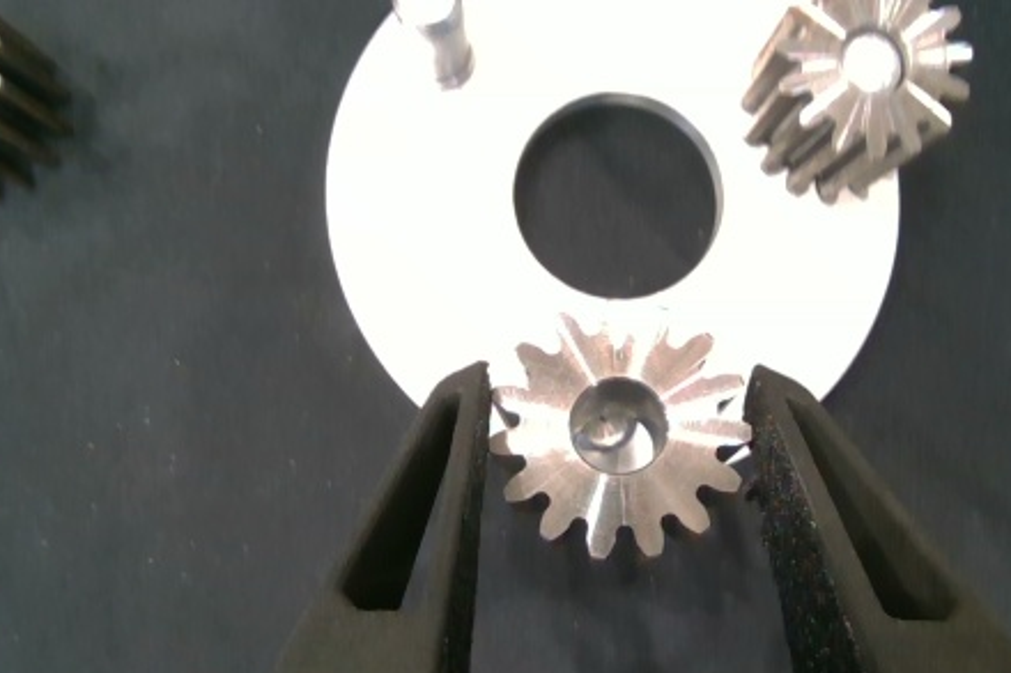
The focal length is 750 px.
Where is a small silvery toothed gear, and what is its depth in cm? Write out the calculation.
Pixel: (853, 88)
Endpoints: (743, 101), (940, 101)
Size in the image = 940 - 743 = 197 px
Real size ≈ 4.1 cm
Depth = focal length · real size / size in the image = 750 · 4.1 / 197 = 15.6 cm
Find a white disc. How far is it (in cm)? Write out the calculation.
Pixel: (453, 295)
Endpoints: (327, 204), (896, 194)
Size in the image = √((896 - 327)² + (204 - 194)²) = 569 px
Real size ≈ 13.3 cm
Depth = focal length · real size / size in the image = 750 · 13.3 / 569 = 17.5 cm
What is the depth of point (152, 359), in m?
0.173
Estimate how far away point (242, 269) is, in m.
0.175
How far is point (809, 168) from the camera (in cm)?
15.9
